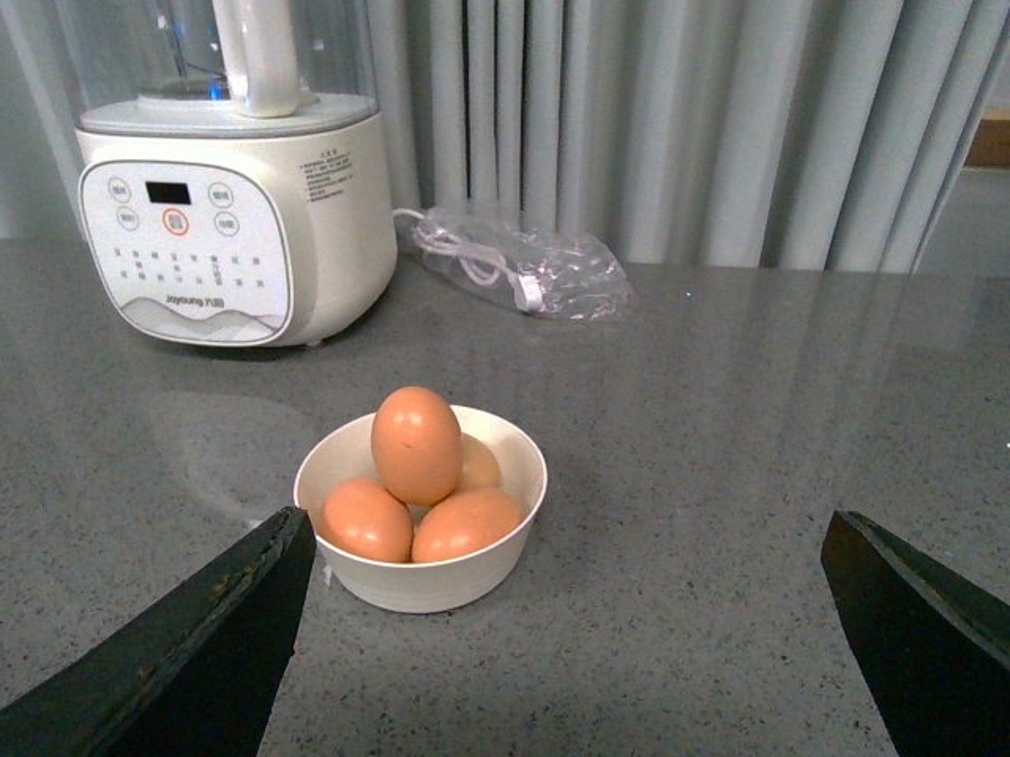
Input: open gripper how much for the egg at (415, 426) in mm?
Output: The span of the egg at (415, 426) from edge to edge is 41 mm.
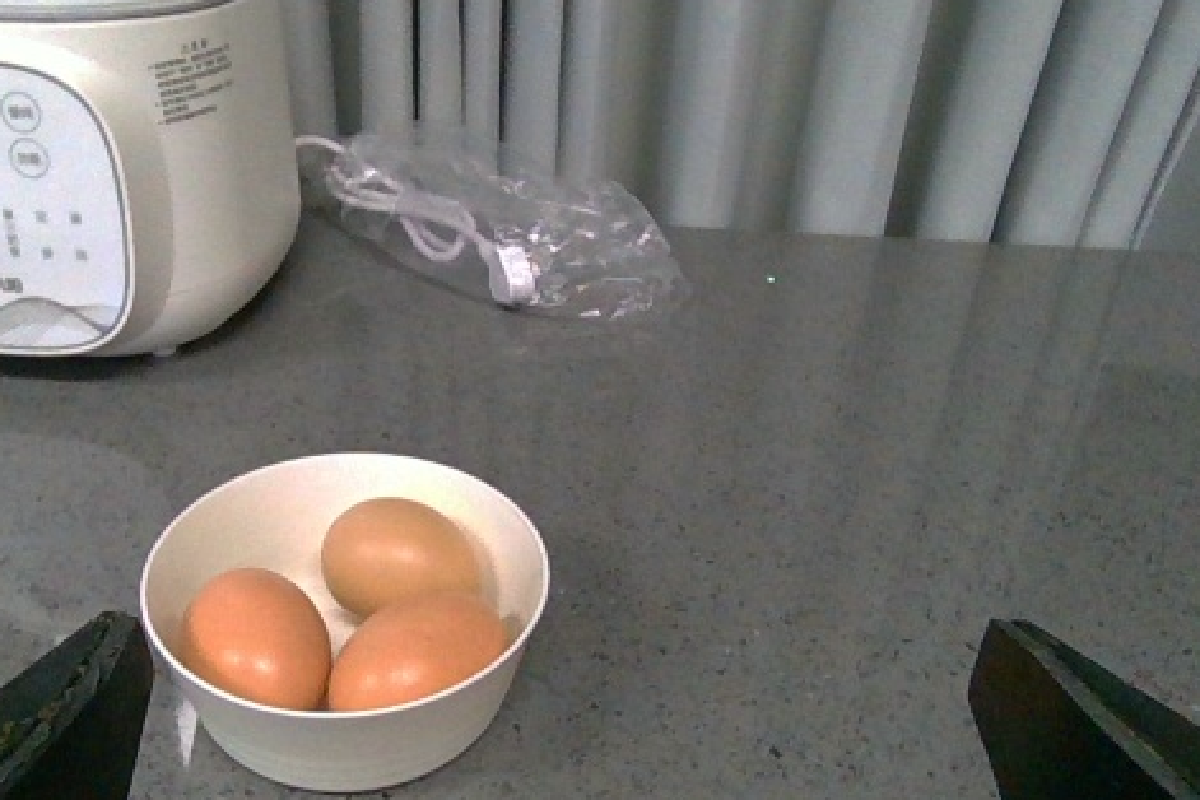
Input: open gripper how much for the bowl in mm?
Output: The span of the bowl from edge to edge is 115 mm.
